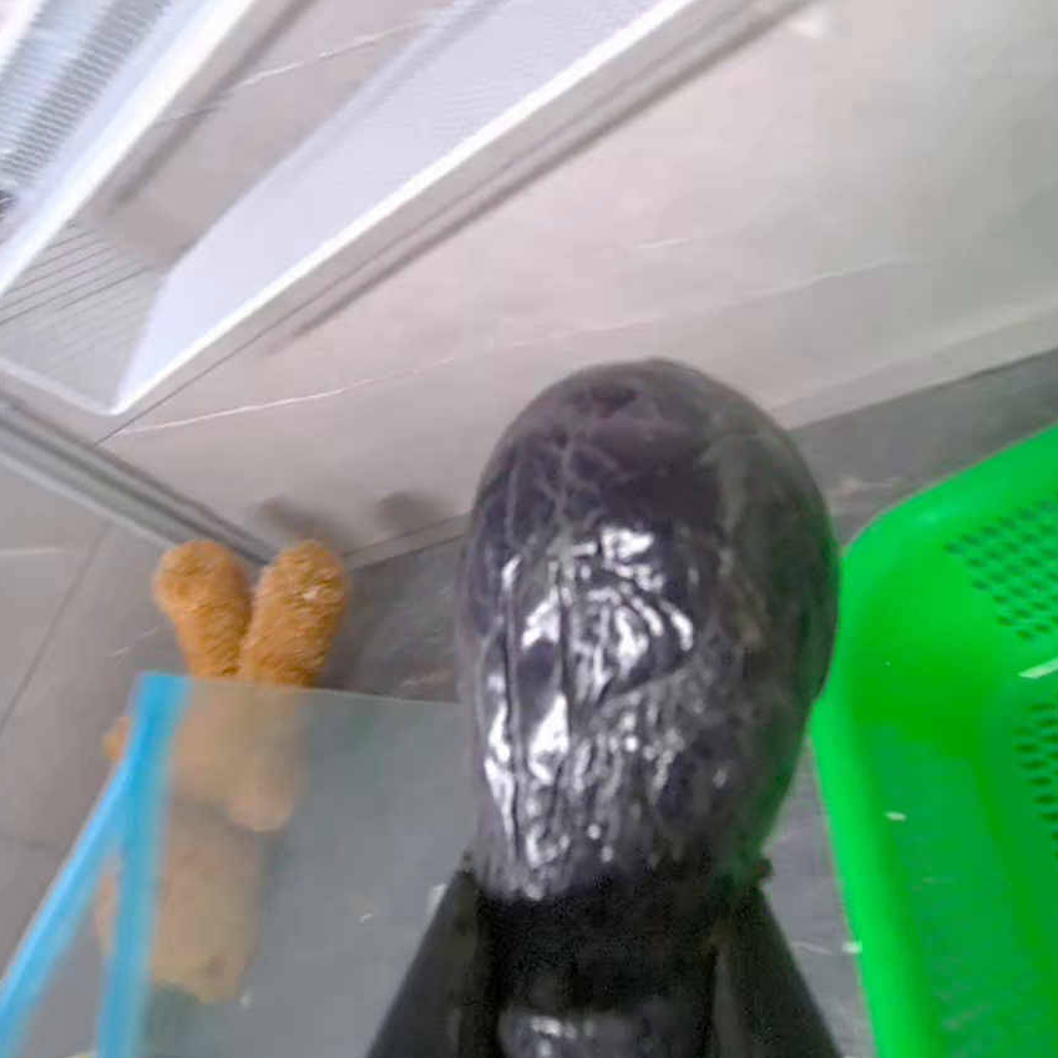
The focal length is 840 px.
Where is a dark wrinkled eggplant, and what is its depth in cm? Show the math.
Position in the image: (648, 555)
Endpoints: (480, 767), (794, 767)
Apparent span = 794 - 480 = 314 px
Real span: about 2.7 cm
Depth = focal length * real span / apparent span = 840 * 2.7 / 314 = 7.2 cm
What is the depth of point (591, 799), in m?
0.069
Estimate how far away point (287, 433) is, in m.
0.702
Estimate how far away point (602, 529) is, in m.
0.070
